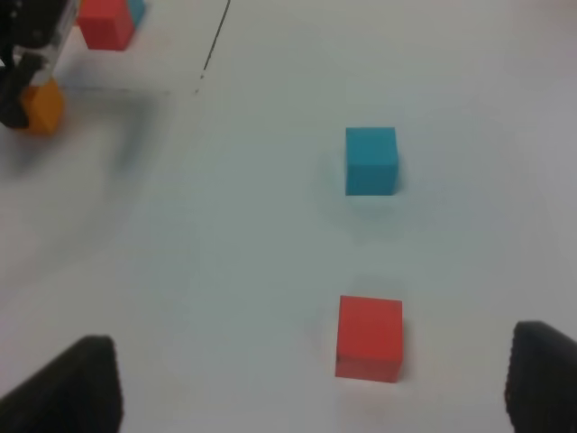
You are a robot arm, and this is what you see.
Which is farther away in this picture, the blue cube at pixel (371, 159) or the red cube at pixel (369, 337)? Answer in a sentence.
In this photo, of the blue cube at pixel (371, 159) and the red cube at pixel (369, 337), the more distant one is the blue cube.
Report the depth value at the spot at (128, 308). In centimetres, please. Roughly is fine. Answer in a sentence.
Measured from the camera, the spot at (128, 308) is 38 cm away.
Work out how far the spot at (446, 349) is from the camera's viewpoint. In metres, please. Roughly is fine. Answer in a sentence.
The distance between the lens and the spot at (446, 349) is 0.37 m.
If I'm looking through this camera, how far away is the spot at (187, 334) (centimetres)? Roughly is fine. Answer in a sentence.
The distance from the camera to the spot at (187, 334) is 37 cm.
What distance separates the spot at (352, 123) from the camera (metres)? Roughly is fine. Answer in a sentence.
In this image, the depth of the spot at (352, 123) is roughly 0.50 m.
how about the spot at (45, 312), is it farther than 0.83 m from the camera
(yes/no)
no
